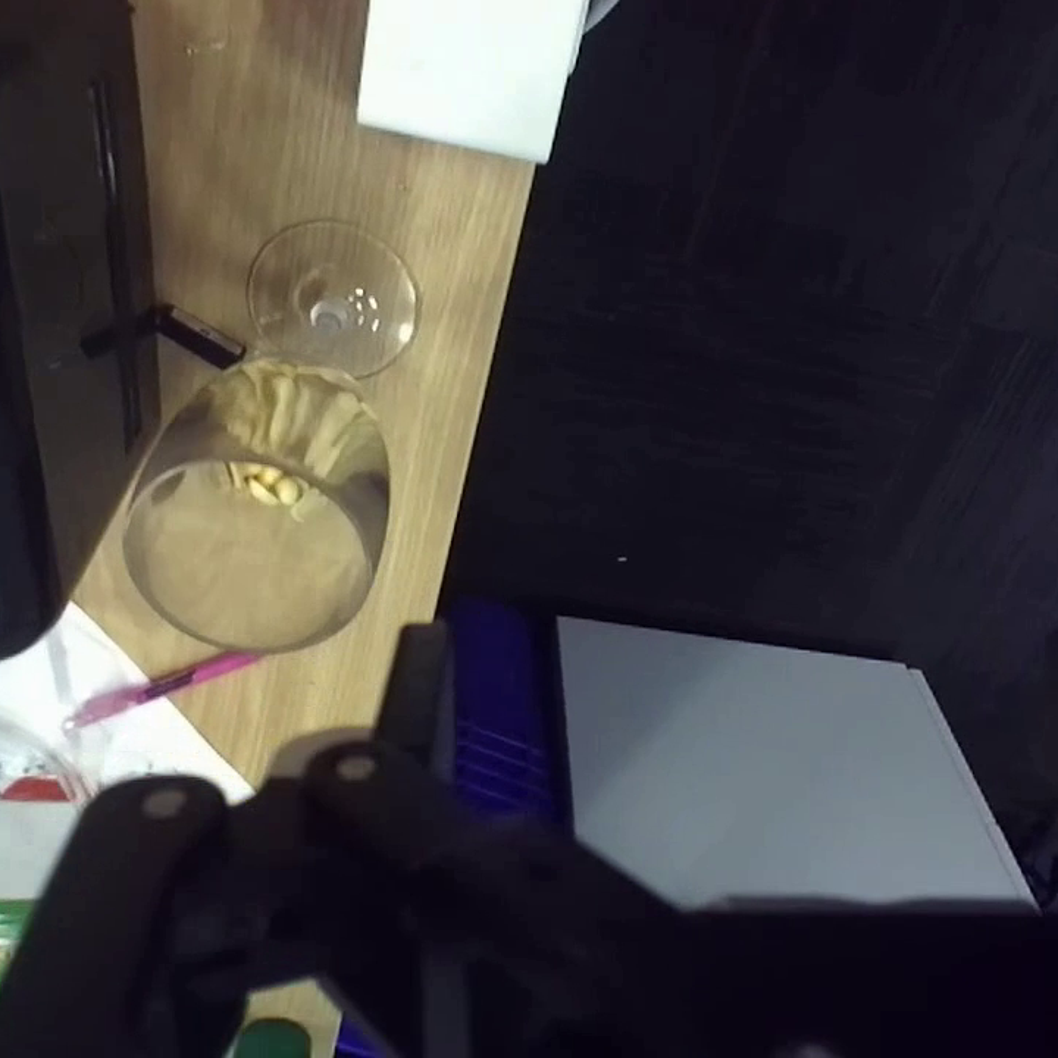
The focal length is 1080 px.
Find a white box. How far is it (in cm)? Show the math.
Position in the image: (478, 74)
Endpoints: (363, 59), (566, 82)
Span in the image = √((566 − 363)² + (82 − 59)²) = 204 px
Physical span ≈ 7.7 cm
Depth = focal length × physical span / span in the image = 1080 × 7.7 / 204 = 40.8 cm
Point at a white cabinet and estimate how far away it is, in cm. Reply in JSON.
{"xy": [772, 795], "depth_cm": 140.8}
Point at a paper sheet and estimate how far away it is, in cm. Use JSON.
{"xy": [125, 742], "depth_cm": 67.2}
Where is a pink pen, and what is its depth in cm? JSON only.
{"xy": [163, 686], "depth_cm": 65.1}
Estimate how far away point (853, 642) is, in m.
1.774
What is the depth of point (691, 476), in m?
1.555
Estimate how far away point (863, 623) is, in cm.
175.2
